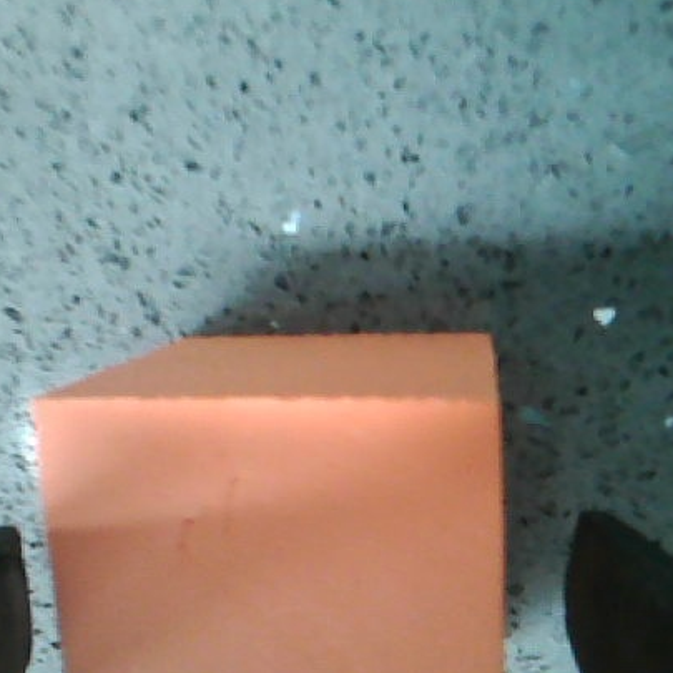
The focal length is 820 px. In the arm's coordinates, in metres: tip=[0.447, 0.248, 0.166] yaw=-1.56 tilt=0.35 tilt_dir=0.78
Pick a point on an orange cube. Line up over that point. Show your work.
Orange cube: pixel (276, 552)
Where the gripper would land: (316, 582)
Error right in the picture ≈ -0.001 m
Error up in the picture ≈ 0.009 m
Picture right, in the arm's axes = (cos(yaw), sin(yaw)) = (cos(-1.56), sin(-1.56)) = (0.011, -1.000)
Picture up, in the arm's axes = (-sin(yaw), cos(yaw)) = (1.000, 0.011)
Move = error right × picture right + error up × picture up = -0.001 × (0.011, -1.000) + 0.009 × (1.000, 0.011) = (0.009, 0.001) m
New position = tip + move = (0.447, 0.248) + (0.009, 0.001) = (0.456, 0.249) m
Length of the move = √(0.009² + 0.001²) = 0.009 m
Lined up before the move (within 0.02 m)? 0.009 < 0.02, so yes
